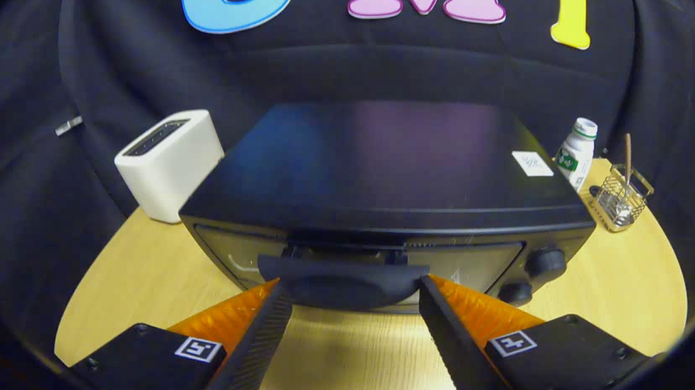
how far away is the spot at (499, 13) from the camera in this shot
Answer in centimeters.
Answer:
45.1
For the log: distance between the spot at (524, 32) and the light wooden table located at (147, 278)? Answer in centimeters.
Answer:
100.7
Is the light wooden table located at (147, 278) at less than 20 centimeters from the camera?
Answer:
no
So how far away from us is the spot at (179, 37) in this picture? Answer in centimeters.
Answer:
50.2
